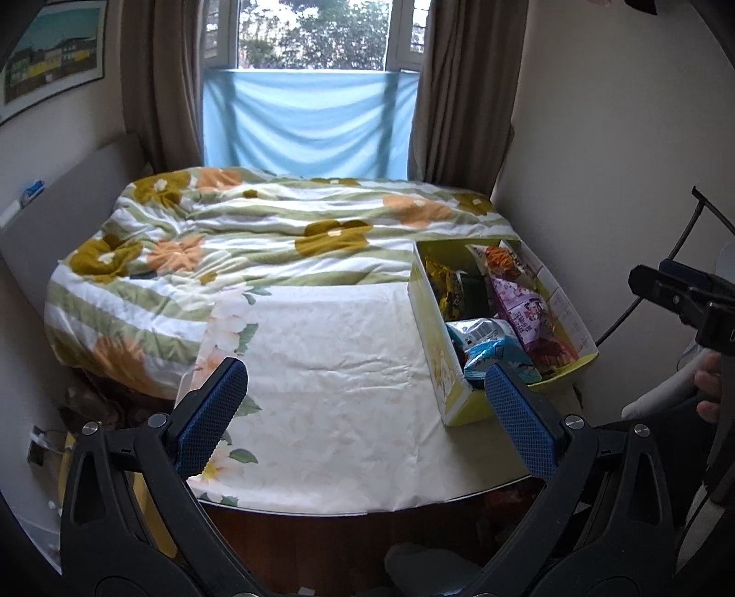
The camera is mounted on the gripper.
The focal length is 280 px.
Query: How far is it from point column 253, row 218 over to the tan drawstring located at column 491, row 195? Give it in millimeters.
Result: No tan drawstring in this image.
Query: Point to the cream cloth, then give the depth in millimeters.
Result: column 340, row 368, 448 millimetres
